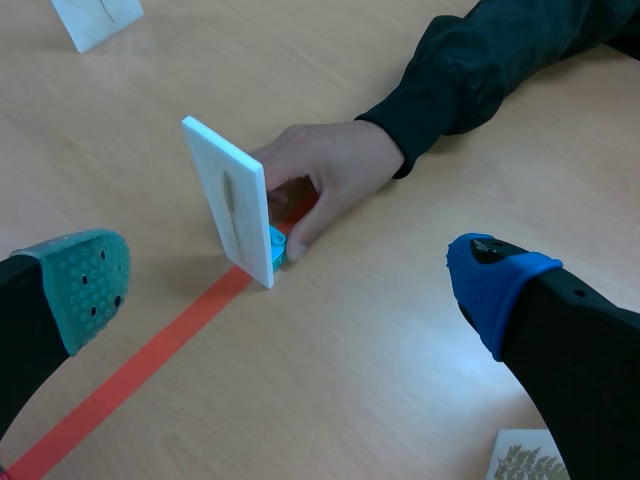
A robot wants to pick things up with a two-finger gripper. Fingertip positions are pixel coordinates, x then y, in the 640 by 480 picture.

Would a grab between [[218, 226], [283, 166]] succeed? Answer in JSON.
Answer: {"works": true}

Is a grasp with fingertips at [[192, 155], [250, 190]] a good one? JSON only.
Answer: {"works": false, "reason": "finger_hits_object"}

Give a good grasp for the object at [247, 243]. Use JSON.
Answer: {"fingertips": [[174, 148], [290, 215]]}

